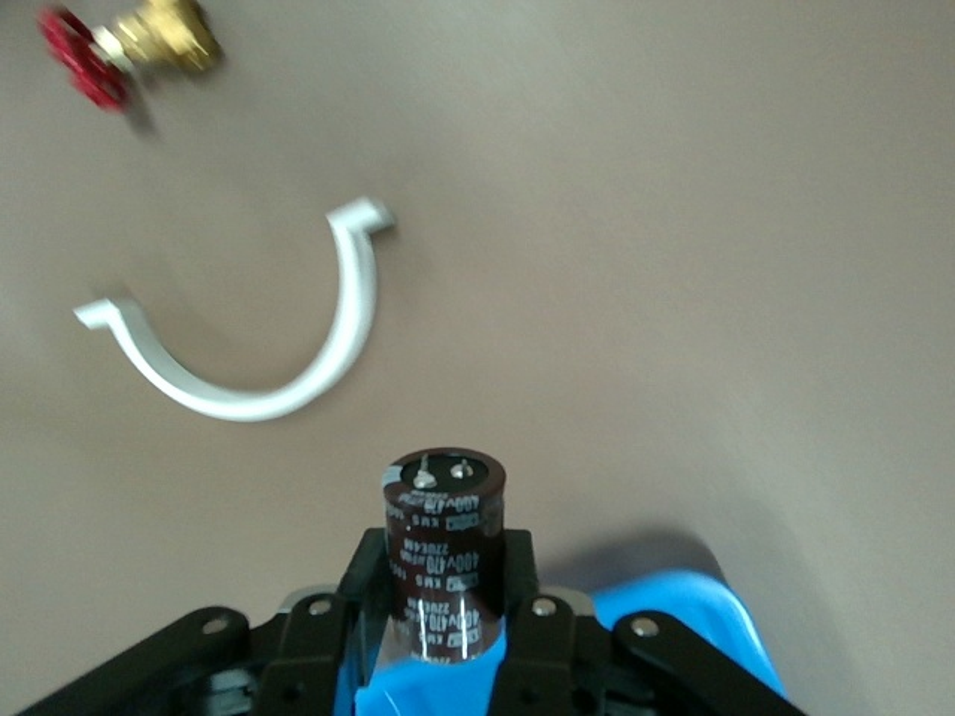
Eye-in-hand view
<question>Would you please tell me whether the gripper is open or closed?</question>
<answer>The gripper is closed around an object, with its fingers held apart by it.</answer>
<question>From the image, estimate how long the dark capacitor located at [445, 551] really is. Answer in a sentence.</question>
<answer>A ruler laid along the dark capacitor located at [445, 551] would read about 53 millimeters.</answer>
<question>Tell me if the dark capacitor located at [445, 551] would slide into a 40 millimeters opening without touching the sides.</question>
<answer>yes</answer>
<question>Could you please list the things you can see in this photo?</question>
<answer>I can see a brass valve with a red handle, a white curved clip, a dark capacitor, a blue object and black gripper fingers on a plain greyish-beige surface.</answer>
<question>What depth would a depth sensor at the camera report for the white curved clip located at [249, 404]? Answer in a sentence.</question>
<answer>The camera depth at the white curved clip located at [249, 404] is 339 millimeters.</answer>
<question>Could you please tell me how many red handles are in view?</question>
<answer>There is one red handle in view.</answer>
